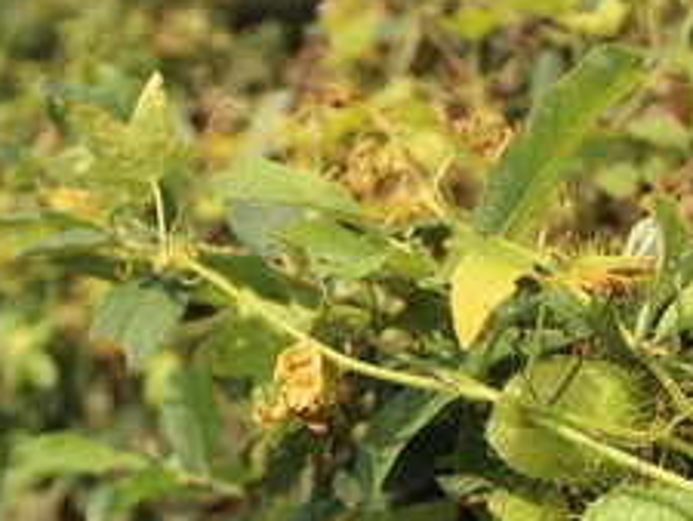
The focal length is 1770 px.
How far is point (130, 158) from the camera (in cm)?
45.1
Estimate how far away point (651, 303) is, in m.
0.423
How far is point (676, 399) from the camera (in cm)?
41.7
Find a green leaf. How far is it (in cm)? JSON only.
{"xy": [555, 137], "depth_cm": 42.1}
